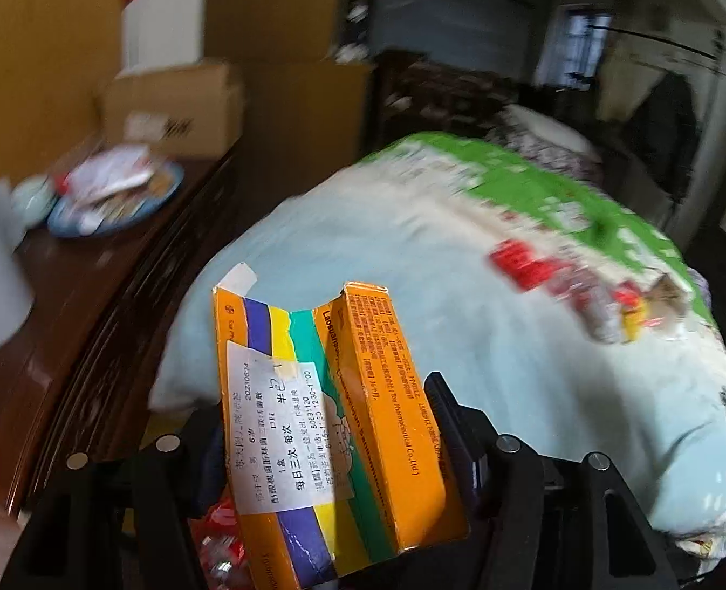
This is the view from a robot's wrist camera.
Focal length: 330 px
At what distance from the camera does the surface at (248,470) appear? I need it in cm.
Around 8.1 cm.
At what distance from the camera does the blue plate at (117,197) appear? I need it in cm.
Around 52.0 cm.
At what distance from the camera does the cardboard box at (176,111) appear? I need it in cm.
Around 67.0 cm.
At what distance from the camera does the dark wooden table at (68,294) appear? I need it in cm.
Around 35.5 cm.
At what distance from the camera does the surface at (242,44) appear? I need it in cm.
Around 75.3 cm.
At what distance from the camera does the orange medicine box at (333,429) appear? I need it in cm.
Around 10.3 cm.
